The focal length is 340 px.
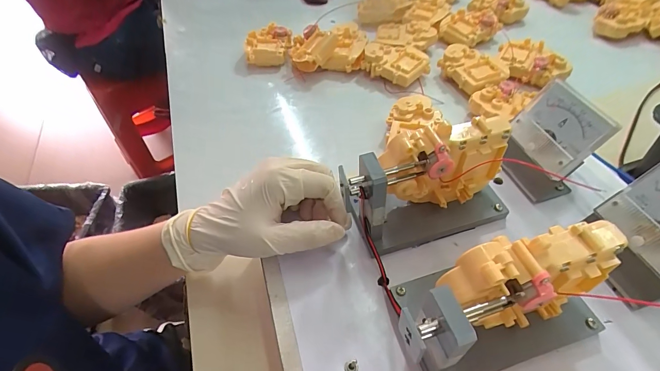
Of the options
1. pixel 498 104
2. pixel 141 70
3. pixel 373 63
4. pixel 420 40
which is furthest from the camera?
pixel 141 70

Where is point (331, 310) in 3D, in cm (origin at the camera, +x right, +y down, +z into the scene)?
(0.1, 9.0, 24.7)

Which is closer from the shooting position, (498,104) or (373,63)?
(498,104)

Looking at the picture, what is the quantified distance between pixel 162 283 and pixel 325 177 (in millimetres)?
187

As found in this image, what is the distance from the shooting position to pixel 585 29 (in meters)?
0.621

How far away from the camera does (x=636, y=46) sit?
1.860 feet

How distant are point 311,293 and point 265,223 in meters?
0.063

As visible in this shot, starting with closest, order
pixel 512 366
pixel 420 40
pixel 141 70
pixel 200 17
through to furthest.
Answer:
1. pixel 512 366
2. pixel 420 40
3. pixel 200 17
4. pixel 141 70

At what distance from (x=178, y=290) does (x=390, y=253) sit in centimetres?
80.8

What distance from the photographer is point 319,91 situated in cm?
52.8

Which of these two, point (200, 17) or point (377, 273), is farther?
point (200, 17)

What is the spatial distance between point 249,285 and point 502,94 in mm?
387

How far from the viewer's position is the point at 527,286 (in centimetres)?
17.3

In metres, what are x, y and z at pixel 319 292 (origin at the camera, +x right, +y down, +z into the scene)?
(-0.008, 0.081, 0.257)

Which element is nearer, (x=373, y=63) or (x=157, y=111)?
(x=373, y=63)

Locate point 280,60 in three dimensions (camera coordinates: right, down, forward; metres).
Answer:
(-0.079, -0.200, 0.548)

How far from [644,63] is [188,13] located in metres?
0.868

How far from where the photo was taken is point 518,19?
631 mm

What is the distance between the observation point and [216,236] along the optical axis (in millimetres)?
267

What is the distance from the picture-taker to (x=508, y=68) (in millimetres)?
505

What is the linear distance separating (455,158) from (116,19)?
3.293 ft

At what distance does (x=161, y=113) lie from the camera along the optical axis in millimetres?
1216

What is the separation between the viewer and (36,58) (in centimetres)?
94.7
